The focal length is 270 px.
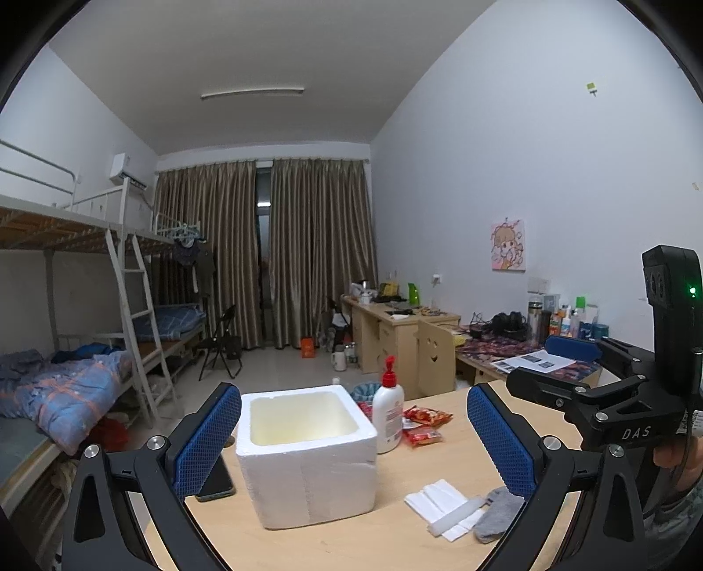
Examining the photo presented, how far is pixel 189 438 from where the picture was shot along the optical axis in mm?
69

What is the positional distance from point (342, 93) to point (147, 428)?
371.4cm

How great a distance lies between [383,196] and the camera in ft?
11.055

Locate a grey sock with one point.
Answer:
[499, 518]

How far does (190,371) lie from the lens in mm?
2639

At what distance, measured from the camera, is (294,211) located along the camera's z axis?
3.494m

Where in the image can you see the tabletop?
(422, 540)

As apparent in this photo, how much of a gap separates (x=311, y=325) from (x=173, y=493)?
12.143 feet

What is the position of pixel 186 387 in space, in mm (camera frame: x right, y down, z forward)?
(-1664, 812, 2236)

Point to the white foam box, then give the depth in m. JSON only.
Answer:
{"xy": [308, 461], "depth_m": 0.278}

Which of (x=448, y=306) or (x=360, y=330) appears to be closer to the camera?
(x=448, y=306)

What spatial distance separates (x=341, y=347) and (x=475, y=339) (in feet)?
6.441

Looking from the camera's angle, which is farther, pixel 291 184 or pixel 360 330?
pixel 291 184

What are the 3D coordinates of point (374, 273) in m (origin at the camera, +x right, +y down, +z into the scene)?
(0.287, -0.454, 3.827)

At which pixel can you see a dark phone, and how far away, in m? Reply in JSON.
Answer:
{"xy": [218, 481], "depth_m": 0.354}

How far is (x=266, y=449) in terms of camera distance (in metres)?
0.268

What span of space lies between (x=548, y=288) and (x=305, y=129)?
3510mm

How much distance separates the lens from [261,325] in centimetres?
366.3

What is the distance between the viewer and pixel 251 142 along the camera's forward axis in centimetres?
327.1

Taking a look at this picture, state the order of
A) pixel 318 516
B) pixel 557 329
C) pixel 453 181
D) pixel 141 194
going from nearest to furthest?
pixel 318 516 → pixel 557 329 → pixel 453 181 → pixel 141 194

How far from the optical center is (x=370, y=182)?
3.801 metres
